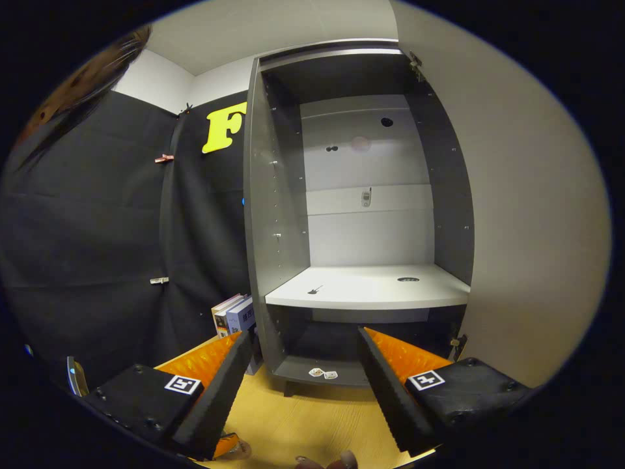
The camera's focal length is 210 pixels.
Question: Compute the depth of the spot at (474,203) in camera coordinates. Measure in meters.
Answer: ~0.227m

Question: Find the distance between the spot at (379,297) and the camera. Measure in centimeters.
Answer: ~31.0cm

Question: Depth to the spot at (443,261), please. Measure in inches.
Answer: ~16.6in

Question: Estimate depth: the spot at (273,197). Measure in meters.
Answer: ~0.402m

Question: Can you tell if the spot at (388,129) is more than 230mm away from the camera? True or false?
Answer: true

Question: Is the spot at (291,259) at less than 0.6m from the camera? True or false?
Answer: true

